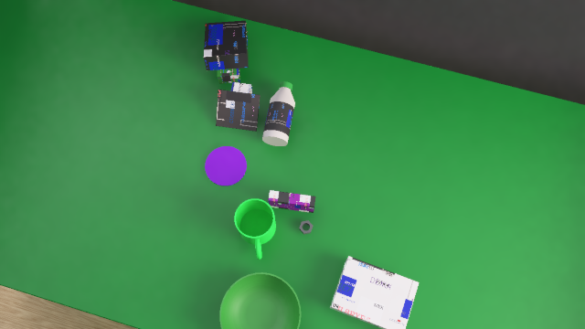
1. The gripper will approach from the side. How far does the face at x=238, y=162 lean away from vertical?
approx. 90 degrees
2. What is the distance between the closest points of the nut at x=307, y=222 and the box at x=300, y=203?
approx. 2.0 centimeters
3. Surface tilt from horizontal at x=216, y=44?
approx. 21 degrees
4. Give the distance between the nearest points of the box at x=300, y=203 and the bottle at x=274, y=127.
approx. 11.8 centimeters
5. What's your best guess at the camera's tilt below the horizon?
approx. 72 degrees
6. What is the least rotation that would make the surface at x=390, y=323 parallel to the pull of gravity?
approx. 89 degrees
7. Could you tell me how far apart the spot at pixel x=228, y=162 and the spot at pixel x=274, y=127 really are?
approx. 13.1 centimeters
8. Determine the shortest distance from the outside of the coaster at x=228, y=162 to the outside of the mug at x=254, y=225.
approx. 6.8 centimeters
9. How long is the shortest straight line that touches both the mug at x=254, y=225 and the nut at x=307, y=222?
approx. 5.0 centimeters
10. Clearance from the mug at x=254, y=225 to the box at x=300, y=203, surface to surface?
approx. 0.9 centimeters
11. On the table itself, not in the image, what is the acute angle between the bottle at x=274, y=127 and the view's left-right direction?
approx. 80 degrees
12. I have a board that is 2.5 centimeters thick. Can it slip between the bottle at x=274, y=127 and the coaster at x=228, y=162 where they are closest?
yes
